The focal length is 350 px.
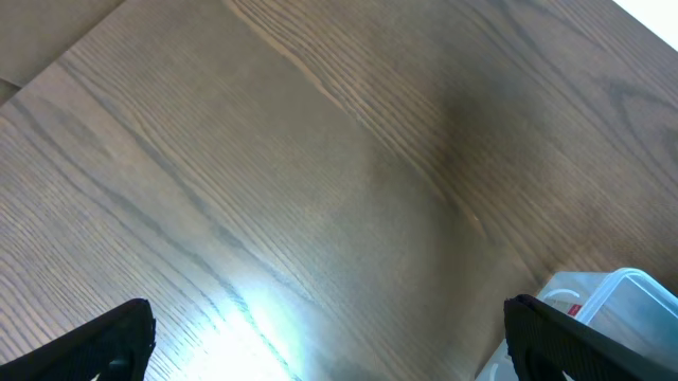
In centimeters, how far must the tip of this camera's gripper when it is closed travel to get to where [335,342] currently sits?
29.8

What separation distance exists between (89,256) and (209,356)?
169mm

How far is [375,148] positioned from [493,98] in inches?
6.22

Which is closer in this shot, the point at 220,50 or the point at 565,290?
the point at 565,290

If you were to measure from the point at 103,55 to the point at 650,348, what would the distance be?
2.313 feet

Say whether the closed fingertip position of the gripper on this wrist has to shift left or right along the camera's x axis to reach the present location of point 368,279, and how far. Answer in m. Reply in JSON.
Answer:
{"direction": "right", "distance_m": 0.030}

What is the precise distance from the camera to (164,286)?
1.202 feet

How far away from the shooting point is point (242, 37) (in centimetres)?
41.3

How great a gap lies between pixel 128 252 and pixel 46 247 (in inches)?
3.50

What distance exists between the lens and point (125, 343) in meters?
0.082

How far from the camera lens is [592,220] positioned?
0.397m

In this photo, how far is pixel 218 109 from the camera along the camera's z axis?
398 millimetres

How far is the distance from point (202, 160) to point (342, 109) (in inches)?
6.70

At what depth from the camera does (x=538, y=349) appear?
3.19 inches

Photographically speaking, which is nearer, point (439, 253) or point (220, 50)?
point (439, 253)

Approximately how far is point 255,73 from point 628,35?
0.473 metres

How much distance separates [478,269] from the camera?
383mm

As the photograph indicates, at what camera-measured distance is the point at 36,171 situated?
0.379 meters

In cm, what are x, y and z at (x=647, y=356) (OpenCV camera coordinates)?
(33.5, 18.1, 37.3)

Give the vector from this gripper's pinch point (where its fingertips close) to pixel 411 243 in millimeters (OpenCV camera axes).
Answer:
(79, 25, 288)

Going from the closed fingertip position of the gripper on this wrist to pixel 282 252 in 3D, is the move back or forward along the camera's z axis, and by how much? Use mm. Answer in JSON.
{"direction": "forward", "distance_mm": 281}

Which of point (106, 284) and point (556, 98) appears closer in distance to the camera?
point (106, 284)

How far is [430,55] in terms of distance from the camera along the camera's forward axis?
420 mm

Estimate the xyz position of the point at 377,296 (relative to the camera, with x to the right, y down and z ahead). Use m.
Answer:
(0.039, 0.115, 0.374)

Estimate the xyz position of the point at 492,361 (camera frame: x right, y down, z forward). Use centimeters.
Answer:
(15.9, 18.1, 36.1)
